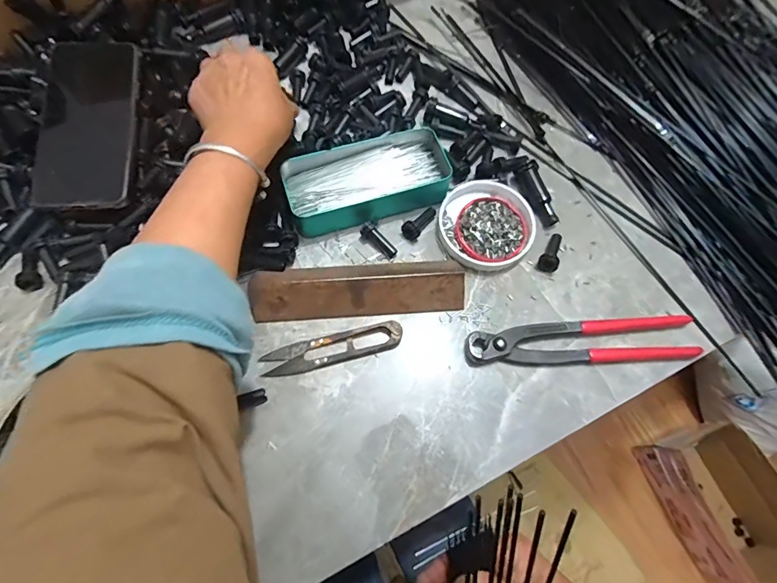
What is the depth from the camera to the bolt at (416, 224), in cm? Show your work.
Edge pixels: (432, 207), (405, 239)
True span across the view: about 3.9 cm
Apparent span = sqrt((432 - 405)^2 + (239 - 207)^2) = 42 px
Focal length: about 410 px
Depth = focal length * true span / apparent span = 410 * 3.9 / 42 = 38.1 cm
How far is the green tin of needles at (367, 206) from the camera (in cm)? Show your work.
Edge pixels: (287, 202), (448, 158)
True span across the view: about 15.8 cm
Apparent span = sqrt((448 - 287)^2 + (202 - 158)^2) = 167 px
Depth = focal length * true span / apparent span = 410 * 15.8 / 167 = 38.8 cm
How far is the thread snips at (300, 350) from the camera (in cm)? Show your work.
Edge pixels: (258, 361), (402, 328)
True span across the view: about 12.4 cm
Apparent span = sqrt((402 - 258)^2 + (361 - 328)^2) = 148 px
Depth = focal length * true span / apparent span = 410 * 12.4 / 148 = 34.4 cm
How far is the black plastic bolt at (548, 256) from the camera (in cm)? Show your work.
Edge pixels: (559, 234), (544, 273)
True span across the view: about 3.9 cm
Apparent span = sqrt((559 - 544)^2 + (273 - 234)^2) = 42 px
Depth = focal length * true span / apparent span = 410 * 3.9 / 42 = 38.1 cm
